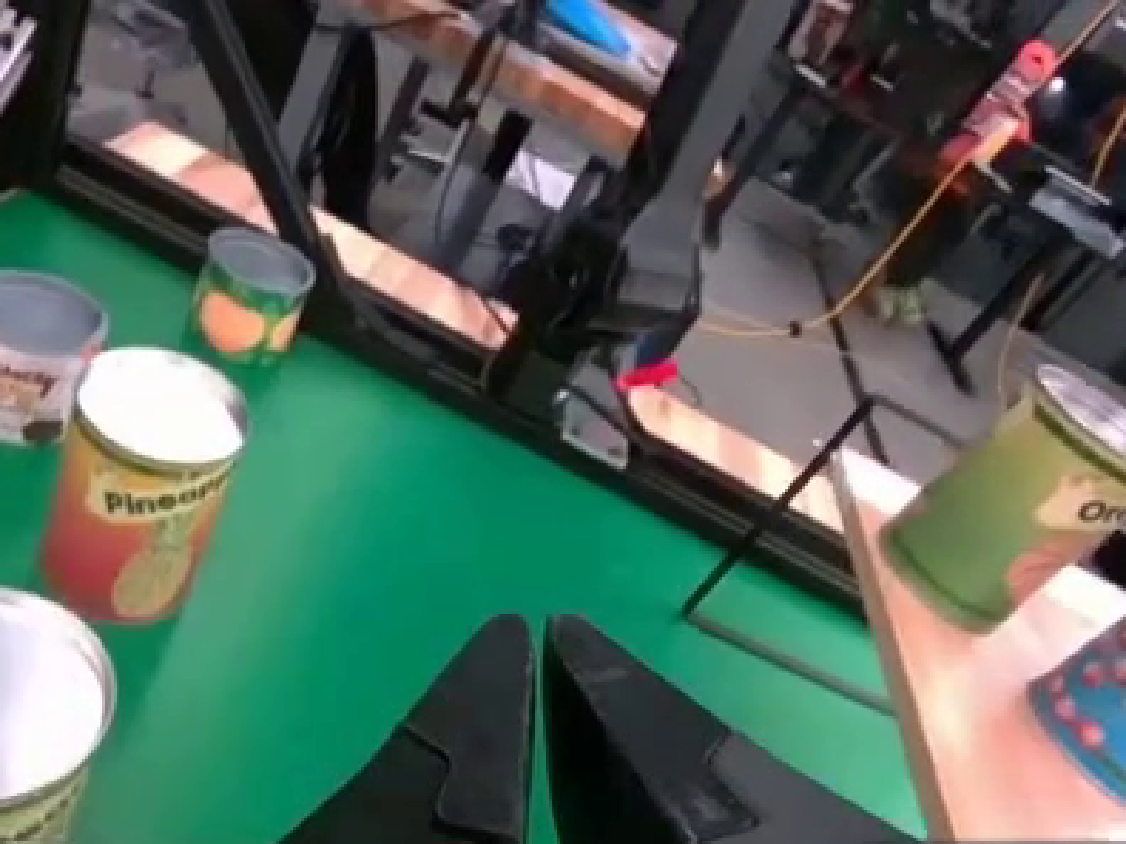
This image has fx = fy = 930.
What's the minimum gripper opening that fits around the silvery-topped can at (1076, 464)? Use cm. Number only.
6
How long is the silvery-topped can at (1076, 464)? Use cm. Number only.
11
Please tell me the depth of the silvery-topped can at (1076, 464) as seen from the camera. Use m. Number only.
0.36
